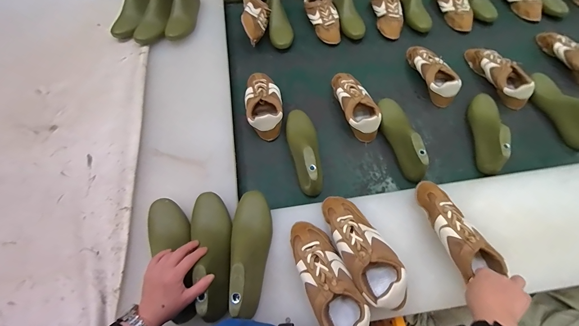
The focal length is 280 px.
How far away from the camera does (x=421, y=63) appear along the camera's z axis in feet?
2.70

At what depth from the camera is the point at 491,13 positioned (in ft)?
3.17

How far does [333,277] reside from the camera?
498 millimetres

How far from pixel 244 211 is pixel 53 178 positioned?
0.48 meters

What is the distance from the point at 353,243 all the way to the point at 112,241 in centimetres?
50.2

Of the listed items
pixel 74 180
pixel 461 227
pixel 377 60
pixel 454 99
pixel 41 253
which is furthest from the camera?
pixel 377 60

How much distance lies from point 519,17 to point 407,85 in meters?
0.57

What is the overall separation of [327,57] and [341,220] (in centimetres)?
58.5

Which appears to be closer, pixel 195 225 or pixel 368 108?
pixel 195 225

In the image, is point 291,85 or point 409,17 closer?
point 291,85

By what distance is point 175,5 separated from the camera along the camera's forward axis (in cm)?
88.0

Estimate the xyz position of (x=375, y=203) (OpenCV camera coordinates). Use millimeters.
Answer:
(192, 90, 618)

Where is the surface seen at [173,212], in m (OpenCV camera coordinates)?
(-0.250, 0.106, 0.595)

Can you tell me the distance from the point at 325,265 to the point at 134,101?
64.9 centimetres

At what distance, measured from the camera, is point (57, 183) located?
64.8 cm

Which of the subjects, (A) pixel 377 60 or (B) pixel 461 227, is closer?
(B) pixel 461 227

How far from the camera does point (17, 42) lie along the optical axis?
74.9 centimetres

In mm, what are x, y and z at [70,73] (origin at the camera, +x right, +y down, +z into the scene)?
(-638, -261, 808)

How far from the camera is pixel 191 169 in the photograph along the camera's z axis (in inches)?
26.73

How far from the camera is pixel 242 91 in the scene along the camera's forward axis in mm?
817

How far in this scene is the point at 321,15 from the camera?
3.087 ft

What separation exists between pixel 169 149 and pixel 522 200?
2.638 ft

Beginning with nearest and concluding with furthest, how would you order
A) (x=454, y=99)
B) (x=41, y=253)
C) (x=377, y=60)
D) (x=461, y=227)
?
(x=461, y=227) < (x=41, y=253) < (x=454, y=99) < (x=377, y=60)
